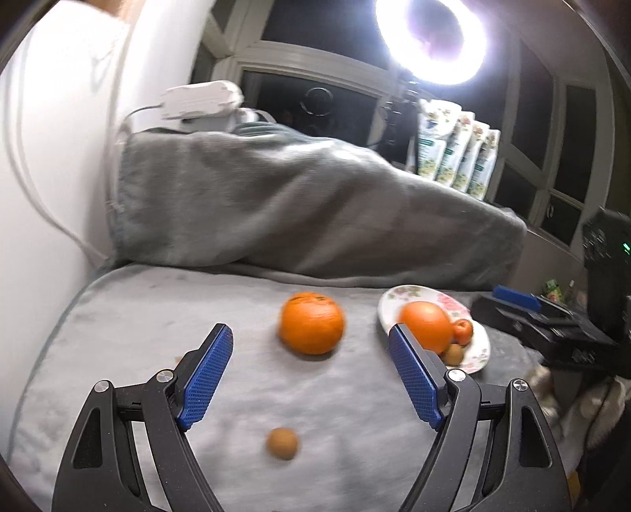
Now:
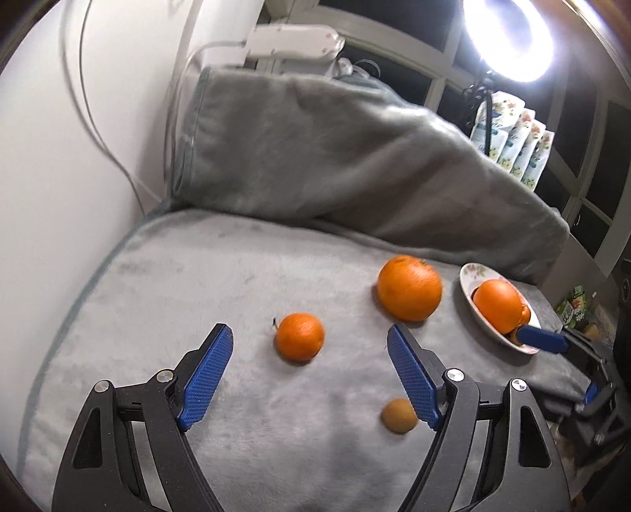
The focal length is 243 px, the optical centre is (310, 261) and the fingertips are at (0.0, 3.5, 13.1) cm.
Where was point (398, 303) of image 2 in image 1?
[295, 339]
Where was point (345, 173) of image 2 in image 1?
[250, 219]
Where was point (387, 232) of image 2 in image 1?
[307, 267]
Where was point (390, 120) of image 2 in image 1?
[286, 161]
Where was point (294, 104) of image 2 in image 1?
[199, 162]
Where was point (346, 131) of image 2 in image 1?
[245, 181]
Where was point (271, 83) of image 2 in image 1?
[180, 144]
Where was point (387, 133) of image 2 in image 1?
[285, 175]
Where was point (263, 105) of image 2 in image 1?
[175, 166]
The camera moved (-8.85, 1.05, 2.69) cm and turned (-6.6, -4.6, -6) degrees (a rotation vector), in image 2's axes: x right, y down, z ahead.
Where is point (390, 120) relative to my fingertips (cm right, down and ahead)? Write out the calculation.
Same point in image 1: (286, 161)
Lens distortion: too large to triangulate
Depth ≈ 24.4 cm
Right of the camera ≈ 9.6 cm
Down from the camera ≈ -16.9 cm
From the fingertips = (right, down, depth) − fingertips = (9.6, -16.9, 24.4) − (0.0, 3.5, 13.1) = (9.6, -20.4, 11.3) cm
Between the fingers? no
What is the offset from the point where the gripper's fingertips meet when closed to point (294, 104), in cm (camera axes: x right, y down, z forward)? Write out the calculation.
Same point in image 1: (199, 162)
Lens distortion: too large to triangulate
Depth ≈ 24.1 cm
Right of the camera ≈ -1.9 cm
Down from the camera ≈ -18.5 cm
From the fingertips = (right, down, depth) − fingertips = (-1.9, -18.5, 24.1) − (0.0, 3.5, 13.1) = (-1.9, -22.0, 11.0) cm
Between the fingers? no
